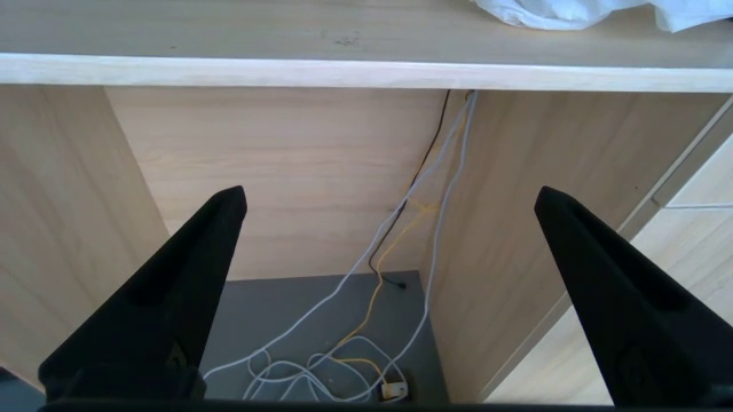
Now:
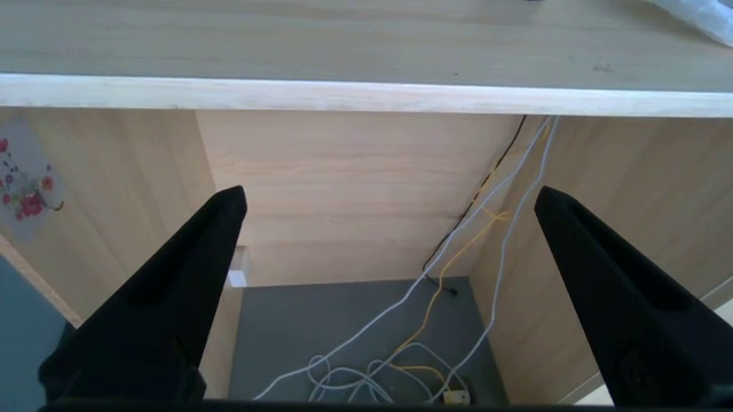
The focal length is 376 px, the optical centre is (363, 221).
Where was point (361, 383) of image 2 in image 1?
[299, 376]
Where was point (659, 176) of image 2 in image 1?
[543, 162]
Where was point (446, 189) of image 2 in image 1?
[378, 181]
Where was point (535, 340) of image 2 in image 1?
[464, 332]
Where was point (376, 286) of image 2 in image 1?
[325, 280]
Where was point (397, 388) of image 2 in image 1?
[336, 381]
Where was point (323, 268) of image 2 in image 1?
[270, 261]
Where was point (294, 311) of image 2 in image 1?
[242, 303]
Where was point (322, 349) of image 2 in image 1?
[265, 340]
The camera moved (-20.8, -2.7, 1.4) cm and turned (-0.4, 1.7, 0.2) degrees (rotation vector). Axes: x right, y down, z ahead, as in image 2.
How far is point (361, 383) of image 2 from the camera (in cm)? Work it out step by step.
Same point in image 1: (299, 376)
Lens distortion: small
With the camera's turn undone = (299, 376) rotated by (0.4, -1.7, -0.2) degrees = (288, 374)
Shift in x = 288 - 361 = -73 px
Pixels from centre = 288 - 363 = -75 px
Depth = (focal length · move right - pixels from centre · move ahead) / shift = (376 · (-20.8) - (-75) · 1.4) / (-73) = (-7820.8 - (-105)) / (-73) = -7715.8 / (-73) = 105.7 cm
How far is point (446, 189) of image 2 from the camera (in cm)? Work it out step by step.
Same point in image 1: (378, 181)
Lens distortion: small
With the camera's turn undone = (378, 181) rotated by (0.4, -1.7, -0.2) degrees = (367, 178)
Shift in x = 367 - 446 = -79 px
Pixels from centre = 367 - 363 = 4 px
Depth = (focal length · move right - pixels from centre · move ahead) / shift = (376 · (-20.8) - 4 · 1.4) / (-79) = (-7820.8 - 5.6) / (-79) = -7826.4 / (-79) = 99.1 cm
